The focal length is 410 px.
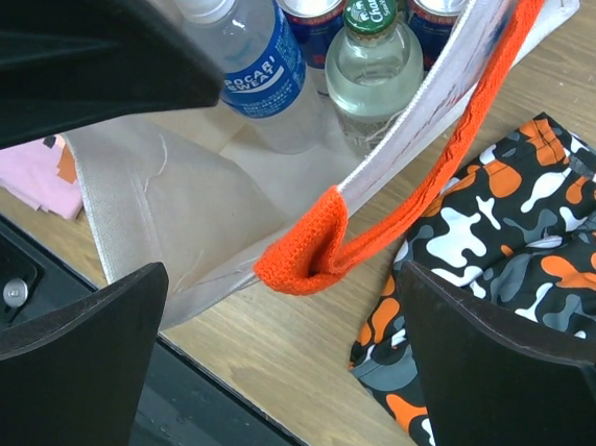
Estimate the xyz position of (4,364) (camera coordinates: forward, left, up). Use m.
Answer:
(0.068, 0.049, -0.024)

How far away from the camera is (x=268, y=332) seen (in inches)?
14.67

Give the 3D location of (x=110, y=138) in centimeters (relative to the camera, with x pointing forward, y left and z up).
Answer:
(16.1, 7.4, 3.4)

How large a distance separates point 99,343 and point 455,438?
0.294 ft

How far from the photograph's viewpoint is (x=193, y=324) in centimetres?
38.8

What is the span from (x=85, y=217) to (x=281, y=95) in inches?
10.80

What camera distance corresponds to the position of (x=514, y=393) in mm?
72

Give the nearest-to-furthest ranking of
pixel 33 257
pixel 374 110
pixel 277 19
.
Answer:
pixel 277 19, pixel 374 110, pixel 33 257

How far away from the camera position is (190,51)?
0.338 ft

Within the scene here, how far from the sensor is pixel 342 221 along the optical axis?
13.1 cm

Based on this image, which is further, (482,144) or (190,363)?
(190,363)

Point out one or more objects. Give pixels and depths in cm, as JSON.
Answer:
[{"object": "orange handle", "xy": [305, 252], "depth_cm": 13.1}, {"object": "camo cloth", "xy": [504, 237], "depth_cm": 32.3}]

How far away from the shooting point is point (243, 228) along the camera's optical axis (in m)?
0.278

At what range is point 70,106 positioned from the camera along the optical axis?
0.344 ft

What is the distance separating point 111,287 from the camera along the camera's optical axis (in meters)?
0.118

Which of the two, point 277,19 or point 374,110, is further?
point 374,110

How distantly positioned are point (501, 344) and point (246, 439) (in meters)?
0.347

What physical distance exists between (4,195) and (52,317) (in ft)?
1.467
